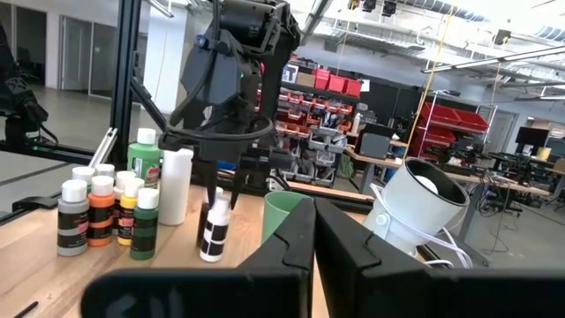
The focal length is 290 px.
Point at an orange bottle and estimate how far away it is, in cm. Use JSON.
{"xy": [101, 197], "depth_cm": 40.3}
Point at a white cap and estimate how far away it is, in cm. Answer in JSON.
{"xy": [73, 189], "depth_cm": 36.8}
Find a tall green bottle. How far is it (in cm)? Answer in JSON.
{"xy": [144, 153], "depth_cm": 46.9}
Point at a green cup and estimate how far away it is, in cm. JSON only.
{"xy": [281, 200], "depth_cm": 43.3}
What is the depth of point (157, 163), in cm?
49.1
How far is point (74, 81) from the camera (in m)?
4.608
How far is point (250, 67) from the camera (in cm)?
33.4
